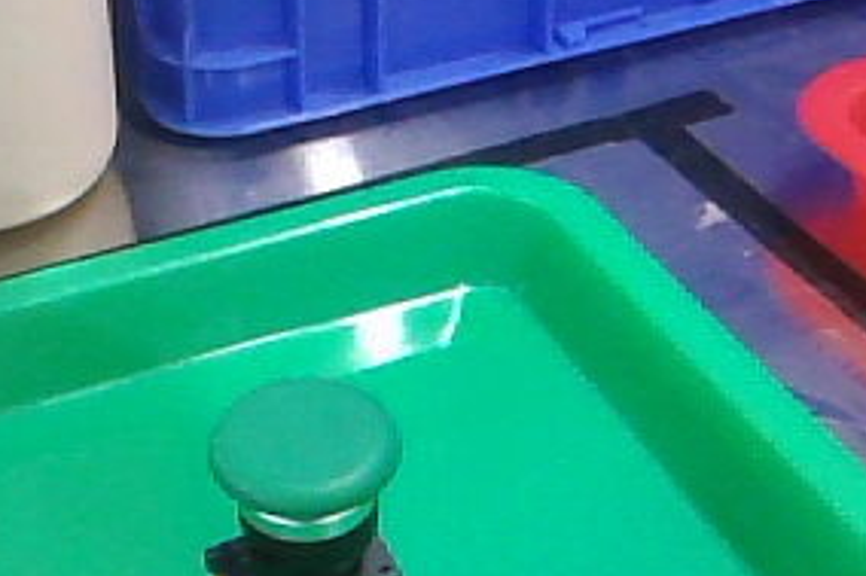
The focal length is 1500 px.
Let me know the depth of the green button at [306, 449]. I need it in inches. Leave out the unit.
11.6

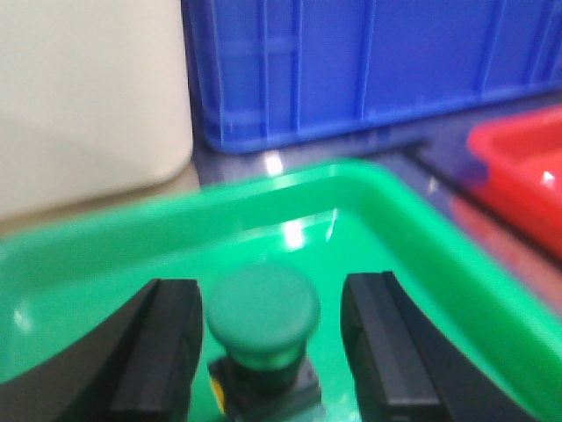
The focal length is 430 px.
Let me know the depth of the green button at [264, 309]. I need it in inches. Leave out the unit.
5.6

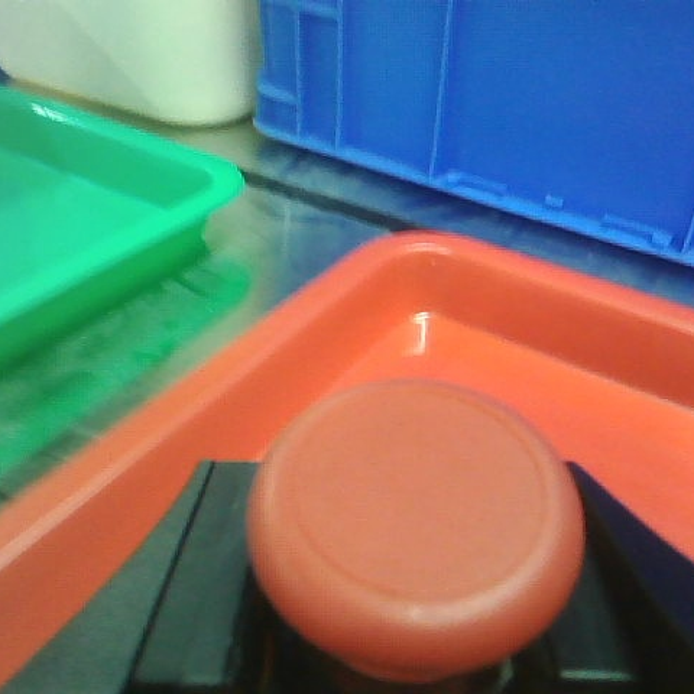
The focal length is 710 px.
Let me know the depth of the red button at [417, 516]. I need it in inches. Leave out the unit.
3.1

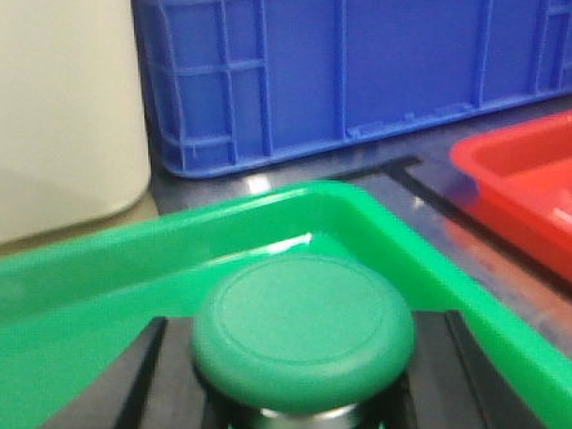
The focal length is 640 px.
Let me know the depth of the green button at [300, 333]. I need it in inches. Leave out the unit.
4.2

